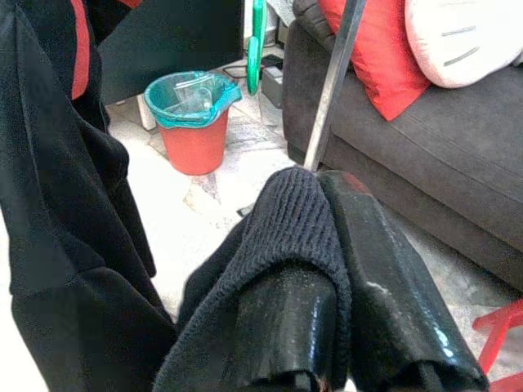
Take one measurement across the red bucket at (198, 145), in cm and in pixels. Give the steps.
Real span: about 19.1 cm
Edge pixels: (167, 152), (225, 140)
Apparent span = sqrt((225 - 167)^2 + (152 - 140)^2) = 59 px
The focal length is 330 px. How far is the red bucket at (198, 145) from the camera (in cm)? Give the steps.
Depth = focal length * real span / apparent span = 330 * 19.1 / 59 = 106.8 cm
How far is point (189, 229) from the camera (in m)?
0.928
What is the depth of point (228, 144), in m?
1.176
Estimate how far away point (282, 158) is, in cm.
114.8
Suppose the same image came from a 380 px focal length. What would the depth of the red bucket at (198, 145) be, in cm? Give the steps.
Depth = focal length * real span / apparent span = 380 * 19.1 / 59 = 123.0 cm
